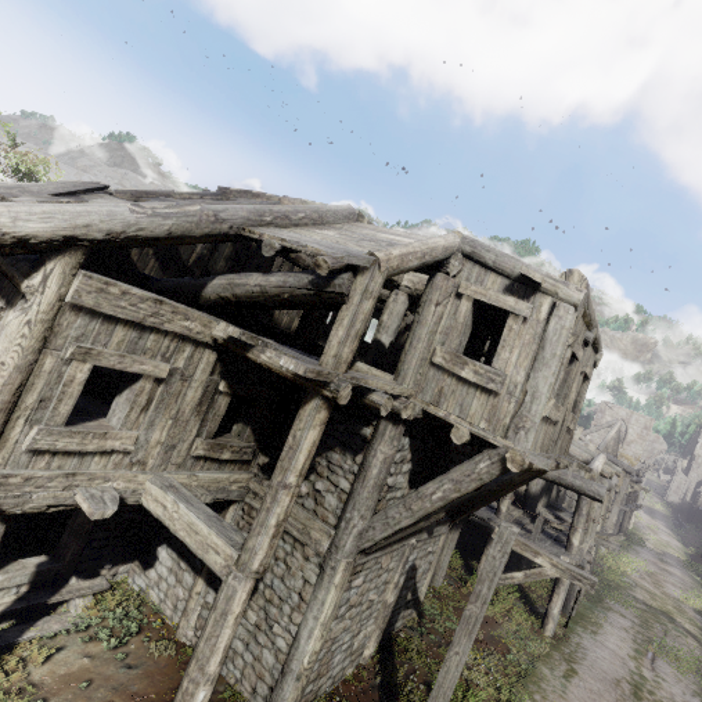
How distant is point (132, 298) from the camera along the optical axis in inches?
243

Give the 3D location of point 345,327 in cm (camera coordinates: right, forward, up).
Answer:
(-5, 605, 31)

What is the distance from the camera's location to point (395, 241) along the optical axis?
735cm

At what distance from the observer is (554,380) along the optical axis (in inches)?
264

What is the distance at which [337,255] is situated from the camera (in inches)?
236

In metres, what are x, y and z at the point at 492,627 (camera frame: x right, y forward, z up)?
(4.17, 12.50, -8.12)

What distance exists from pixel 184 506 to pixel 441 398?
4358 mm

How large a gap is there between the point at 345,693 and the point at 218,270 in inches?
410

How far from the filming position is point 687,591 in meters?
23.7

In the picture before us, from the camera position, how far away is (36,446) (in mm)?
5926

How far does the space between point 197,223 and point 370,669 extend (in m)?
9.57

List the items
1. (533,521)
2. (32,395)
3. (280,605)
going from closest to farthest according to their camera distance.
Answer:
(32,395) → (280,605) → (533,521)

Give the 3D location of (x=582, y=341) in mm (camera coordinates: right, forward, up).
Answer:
(4457, 8175, 182)

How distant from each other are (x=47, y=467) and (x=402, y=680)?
811 cm

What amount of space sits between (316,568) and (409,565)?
132 inches

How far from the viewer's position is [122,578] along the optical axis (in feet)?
33.7

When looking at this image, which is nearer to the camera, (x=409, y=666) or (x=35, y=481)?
(x=35, y=481)

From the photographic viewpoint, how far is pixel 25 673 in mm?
7797

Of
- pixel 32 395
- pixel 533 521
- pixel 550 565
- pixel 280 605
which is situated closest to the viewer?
pixel 32 395

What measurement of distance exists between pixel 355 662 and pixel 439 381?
6519 mm

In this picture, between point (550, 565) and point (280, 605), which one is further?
point (280, 605)

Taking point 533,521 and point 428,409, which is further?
point 533,521

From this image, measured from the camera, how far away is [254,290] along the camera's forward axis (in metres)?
6.92
